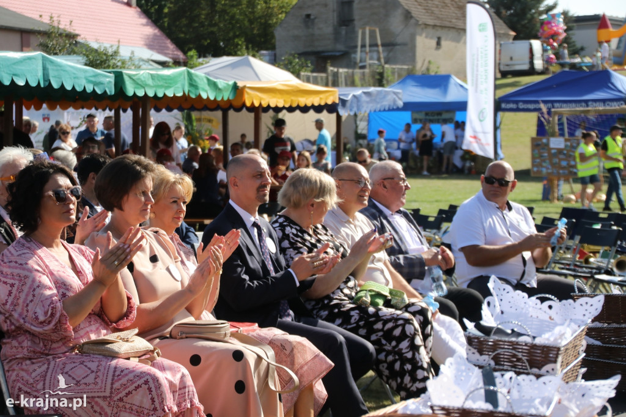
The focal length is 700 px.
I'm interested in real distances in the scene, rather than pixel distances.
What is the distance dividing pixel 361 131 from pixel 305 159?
17975 mm

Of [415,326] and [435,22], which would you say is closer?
[415,326]

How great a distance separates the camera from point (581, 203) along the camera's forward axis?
16.1m

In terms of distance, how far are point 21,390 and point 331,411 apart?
170 centimetres

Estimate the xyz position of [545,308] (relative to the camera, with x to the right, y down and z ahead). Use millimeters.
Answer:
(1106, 475, 3332)

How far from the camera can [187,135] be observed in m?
22.1

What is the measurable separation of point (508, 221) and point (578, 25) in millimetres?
68519

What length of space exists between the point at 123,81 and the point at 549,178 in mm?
12227

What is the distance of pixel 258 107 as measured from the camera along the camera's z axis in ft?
37.4

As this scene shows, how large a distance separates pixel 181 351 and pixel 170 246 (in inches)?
26.6

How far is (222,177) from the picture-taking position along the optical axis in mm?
10883

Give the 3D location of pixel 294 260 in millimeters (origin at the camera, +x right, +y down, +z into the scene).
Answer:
(-108, 304, 4078)

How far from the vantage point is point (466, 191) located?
19.2 meters

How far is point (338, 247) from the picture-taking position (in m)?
4.70

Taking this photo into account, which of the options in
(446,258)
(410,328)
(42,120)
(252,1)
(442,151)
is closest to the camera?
(410,328)

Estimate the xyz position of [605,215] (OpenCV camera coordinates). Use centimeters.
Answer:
(582, 14, 1394)

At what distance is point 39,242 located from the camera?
3082 millimetres

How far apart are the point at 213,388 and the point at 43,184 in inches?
48.0

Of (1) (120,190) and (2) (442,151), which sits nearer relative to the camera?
(1) (120,190)

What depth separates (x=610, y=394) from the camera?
8.82 feet

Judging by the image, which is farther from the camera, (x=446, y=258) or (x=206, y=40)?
(x=206, y=40)

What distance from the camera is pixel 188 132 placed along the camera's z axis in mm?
22344

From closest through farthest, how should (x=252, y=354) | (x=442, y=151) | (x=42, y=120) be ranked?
(x=252, y=354) → (x=42, y=120) → (x=442, y=151)
